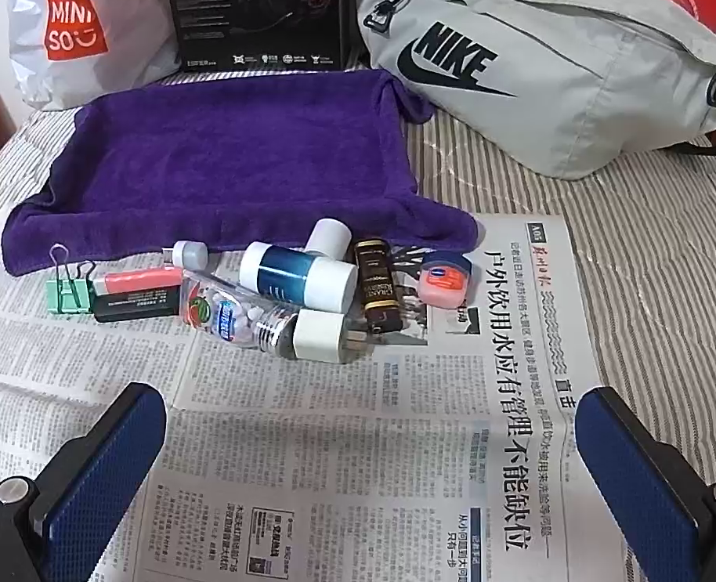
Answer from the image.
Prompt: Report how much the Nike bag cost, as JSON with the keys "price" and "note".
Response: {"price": null, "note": "The photo does not show what the bag cost."}

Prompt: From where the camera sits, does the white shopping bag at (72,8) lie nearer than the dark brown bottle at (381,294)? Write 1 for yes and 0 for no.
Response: 0

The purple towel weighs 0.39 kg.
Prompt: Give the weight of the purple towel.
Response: The purple towel weighs 0.39 kg.

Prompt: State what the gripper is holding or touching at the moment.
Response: The gripper is open and isn't holding anything.

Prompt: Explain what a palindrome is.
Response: A palindrome is a word or phrase that reads the same forwards and backwards, such as "level".

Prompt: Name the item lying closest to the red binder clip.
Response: The binder clip is green, not red.

